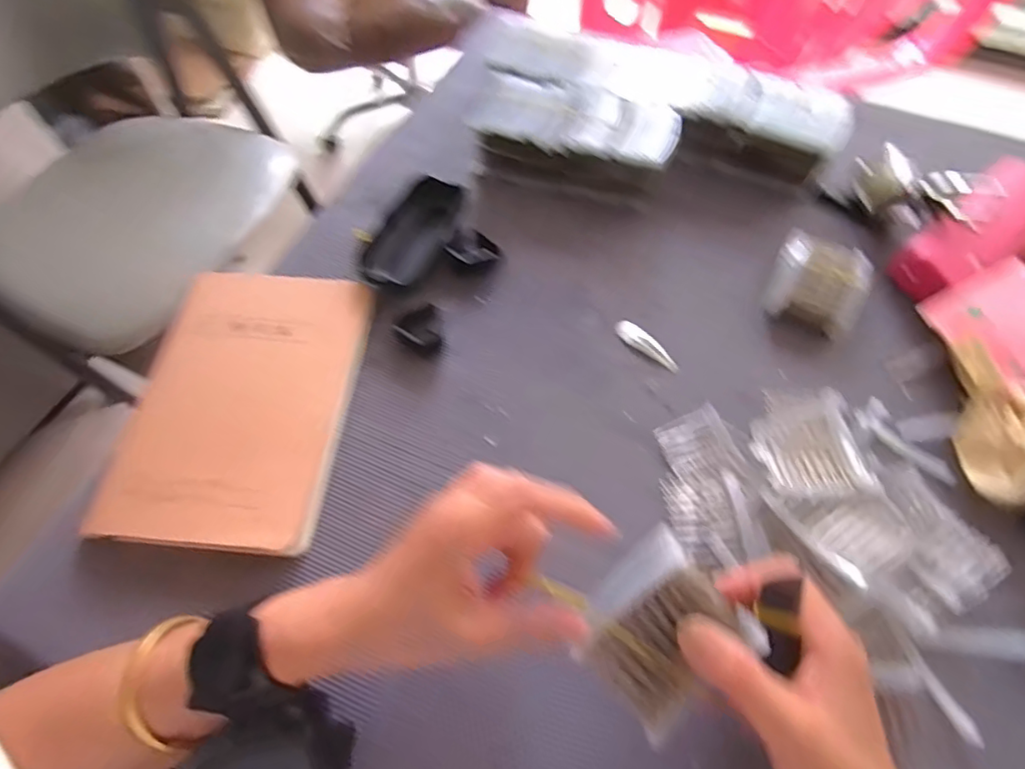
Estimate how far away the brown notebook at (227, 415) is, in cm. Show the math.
Endpoints: (266, 274), (190, 548)
Physical size ≈ 19.2 cm
Size in pixels = √((266 - 190)² + (548 - 274)²) = 284 px
Focal length ≈ 570 px
Depth = focal length · physical size / size in pixels = 570 · 19.2 / 284 = 38.5 cm
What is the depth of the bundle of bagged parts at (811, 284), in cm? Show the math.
Endpoints: (772, 267), (865, 302)
Physical size ≈ 7.2 cm
Size in pixels = √((865 - 772)² + (302 - 267)²) = 99 px
Depth = focal length · physical size / size in pixels = 570 · 7.2 / 99 = 41.5 cm
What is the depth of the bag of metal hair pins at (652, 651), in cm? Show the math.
Endpoints: (654, 526), (766, 650)
Physical size ≈ 7.4 cm
Size in pixels = √((766 - 654)² + (650 - 526)²) = 167 px
Depth = focal length · physical size / size in pixels = 570 · 7.4 / 167 = 25.3 cm
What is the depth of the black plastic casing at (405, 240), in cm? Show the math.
Endpoints: (446, 182), (378, 287)
Physical size ≈ 9.7 cm
Size in pixels = √((446 - 378)² + (287 - 182)²) = 125 px
Depth = focal length · physical size / size in pixels = 570 · 9.7 / 125 = 44.2 cm
